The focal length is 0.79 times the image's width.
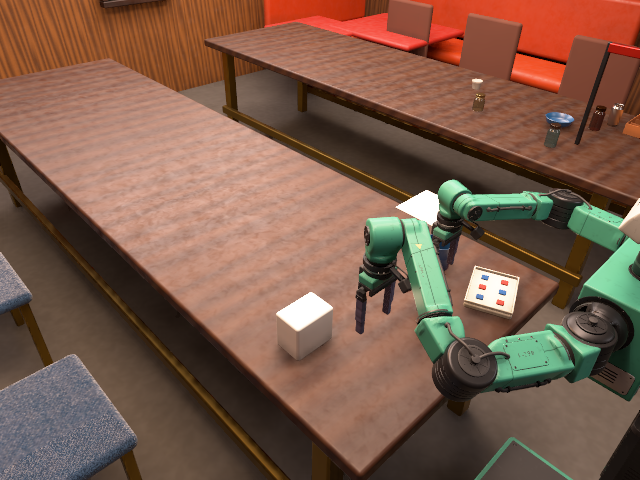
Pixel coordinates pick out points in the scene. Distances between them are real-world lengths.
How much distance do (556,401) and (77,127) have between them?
2556 millimetres

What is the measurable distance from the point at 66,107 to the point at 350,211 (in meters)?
1.782

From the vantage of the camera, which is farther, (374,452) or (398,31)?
(398,31)

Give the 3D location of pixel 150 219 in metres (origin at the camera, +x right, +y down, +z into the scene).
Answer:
(-0.625, -0.076, 1.886)

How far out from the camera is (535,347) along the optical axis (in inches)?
34.84

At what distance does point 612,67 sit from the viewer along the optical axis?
11.163ft

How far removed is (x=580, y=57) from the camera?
3.521 m

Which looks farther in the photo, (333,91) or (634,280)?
(333,91)

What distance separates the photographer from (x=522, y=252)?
8.601 ft

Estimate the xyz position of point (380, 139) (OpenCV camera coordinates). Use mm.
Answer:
(504, -837, 4260)

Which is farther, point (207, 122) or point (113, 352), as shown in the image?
point (207, 122)

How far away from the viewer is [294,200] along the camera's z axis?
201.6cm

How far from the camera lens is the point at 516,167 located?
339.8 centimetres

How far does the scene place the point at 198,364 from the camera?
228.0 cm

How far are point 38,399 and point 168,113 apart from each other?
5.322 ft

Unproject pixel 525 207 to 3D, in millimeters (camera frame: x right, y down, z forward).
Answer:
(512, -81, 1274)

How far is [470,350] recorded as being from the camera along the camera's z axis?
83.5 cm

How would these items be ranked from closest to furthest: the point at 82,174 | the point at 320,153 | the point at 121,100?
the point at 82,174 < the point at 121,100 < the point at 320,153

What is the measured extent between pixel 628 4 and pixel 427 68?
1.878m

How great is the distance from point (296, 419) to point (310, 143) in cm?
318.7

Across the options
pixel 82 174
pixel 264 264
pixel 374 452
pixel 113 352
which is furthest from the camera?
pixel 113 352

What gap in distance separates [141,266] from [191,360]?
78.0 cm

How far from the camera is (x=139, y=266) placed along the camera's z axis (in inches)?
65.71
